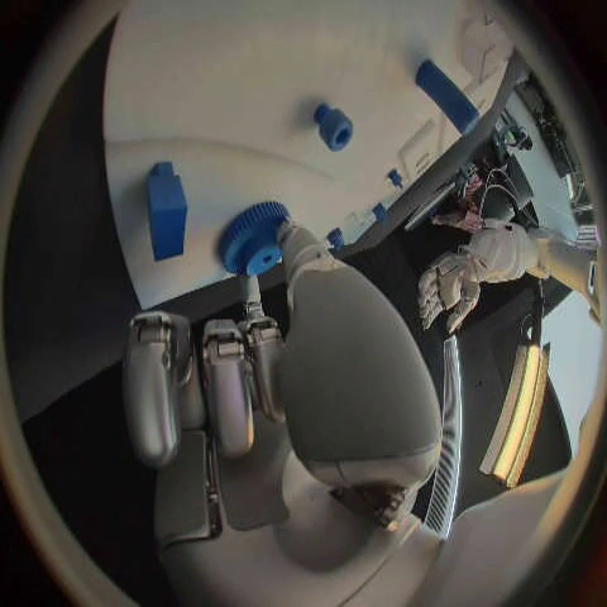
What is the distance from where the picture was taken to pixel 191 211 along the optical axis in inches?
2.85

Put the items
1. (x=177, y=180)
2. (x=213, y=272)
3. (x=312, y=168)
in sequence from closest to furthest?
(x=177, y=180), (x=312, y=168), (x=213, y=272)

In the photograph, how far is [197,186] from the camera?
0.063m

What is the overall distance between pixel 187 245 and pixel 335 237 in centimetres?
18.9

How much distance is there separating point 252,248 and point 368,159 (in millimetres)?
115

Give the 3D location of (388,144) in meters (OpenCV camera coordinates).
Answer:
(0.080, -0.113, 0.114)

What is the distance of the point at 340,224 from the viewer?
0.746 ft

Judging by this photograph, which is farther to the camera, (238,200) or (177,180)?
(238,200)

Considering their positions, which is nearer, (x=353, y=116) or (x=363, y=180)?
(x=353, y=116)

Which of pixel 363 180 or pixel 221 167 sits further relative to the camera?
pixel 363 180

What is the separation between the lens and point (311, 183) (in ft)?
0.371

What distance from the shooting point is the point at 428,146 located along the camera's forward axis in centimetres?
13.7

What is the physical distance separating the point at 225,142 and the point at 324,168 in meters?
0.072

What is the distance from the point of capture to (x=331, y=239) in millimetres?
232

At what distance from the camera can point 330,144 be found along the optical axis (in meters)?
0.058

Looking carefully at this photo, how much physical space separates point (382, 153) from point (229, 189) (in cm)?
13.6

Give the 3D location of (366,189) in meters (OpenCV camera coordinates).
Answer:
(0.078, -0.107, 0.173)

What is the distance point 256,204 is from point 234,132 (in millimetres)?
51

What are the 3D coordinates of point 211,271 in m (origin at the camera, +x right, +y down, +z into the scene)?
(-0.074, -0.022, 0.133)

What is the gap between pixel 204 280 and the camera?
0.136 m

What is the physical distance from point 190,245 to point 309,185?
88 mm

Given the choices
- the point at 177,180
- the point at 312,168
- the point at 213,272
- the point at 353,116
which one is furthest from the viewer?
the point at 213,272

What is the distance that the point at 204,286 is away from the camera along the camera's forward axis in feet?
0.478
